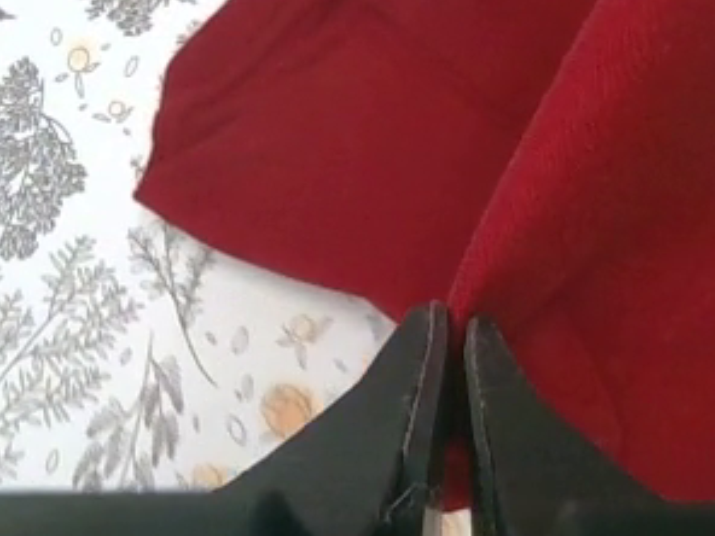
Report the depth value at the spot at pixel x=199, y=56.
Maybe 13.5in.
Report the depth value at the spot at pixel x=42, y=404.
Maybe 14.2in.
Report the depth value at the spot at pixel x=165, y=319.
Maybe 13.7in.
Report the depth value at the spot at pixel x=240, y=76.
Maybe 13.2in.
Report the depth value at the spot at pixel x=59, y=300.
Maybe 14.2in.
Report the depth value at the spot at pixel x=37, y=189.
Maybe 14.4in.
